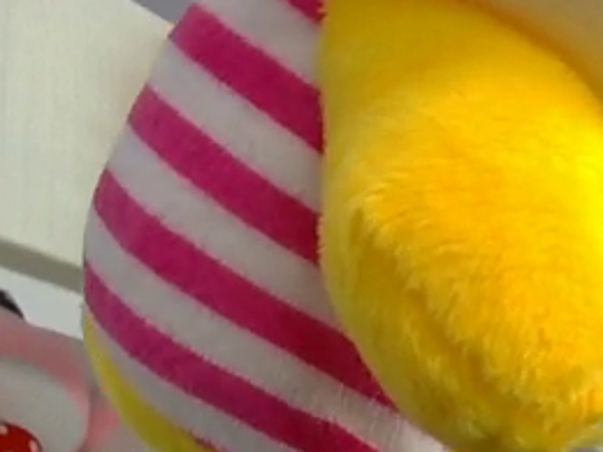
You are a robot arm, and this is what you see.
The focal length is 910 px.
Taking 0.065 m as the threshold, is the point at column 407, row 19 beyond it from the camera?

yes

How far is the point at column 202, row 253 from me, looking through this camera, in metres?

0.113 m

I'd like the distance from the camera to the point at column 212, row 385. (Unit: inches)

4.4 in

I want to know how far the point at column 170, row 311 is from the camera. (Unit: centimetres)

11.4 cm

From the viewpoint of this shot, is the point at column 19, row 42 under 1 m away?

yes

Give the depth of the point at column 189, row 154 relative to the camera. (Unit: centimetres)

11.7 cm

